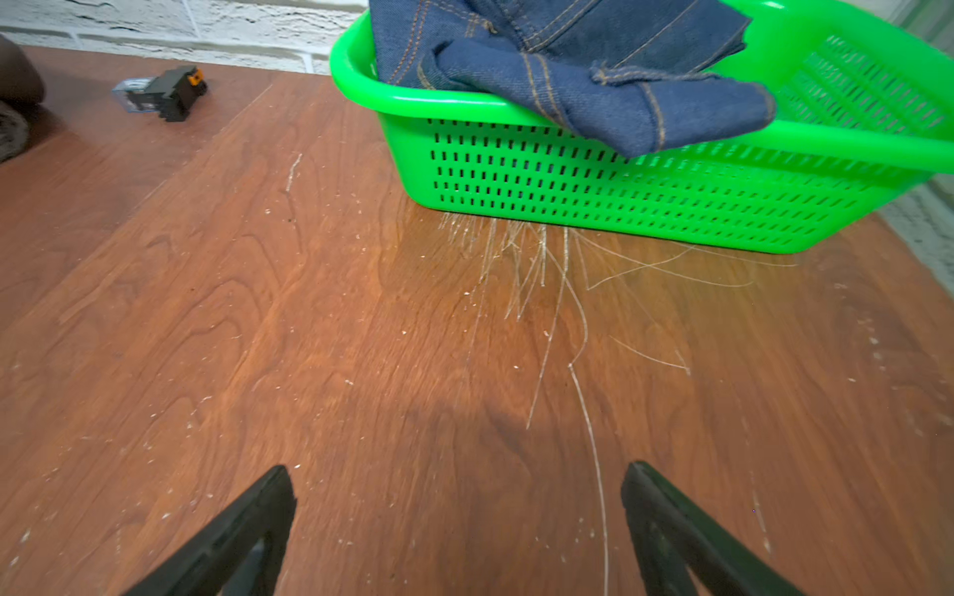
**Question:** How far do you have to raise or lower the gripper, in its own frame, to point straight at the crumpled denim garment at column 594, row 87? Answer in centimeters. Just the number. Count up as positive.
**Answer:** 9.9

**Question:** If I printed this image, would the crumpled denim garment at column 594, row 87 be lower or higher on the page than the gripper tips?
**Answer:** higher

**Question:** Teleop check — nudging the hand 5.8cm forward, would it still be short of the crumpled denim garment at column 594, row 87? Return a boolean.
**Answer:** true

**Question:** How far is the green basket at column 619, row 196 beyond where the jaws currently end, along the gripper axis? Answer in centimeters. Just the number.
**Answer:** 15.6

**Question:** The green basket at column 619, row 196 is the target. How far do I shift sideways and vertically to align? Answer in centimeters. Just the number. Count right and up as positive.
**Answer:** 9.7, 4.5

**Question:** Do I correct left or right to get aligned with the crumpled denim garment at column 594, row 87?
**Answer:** right

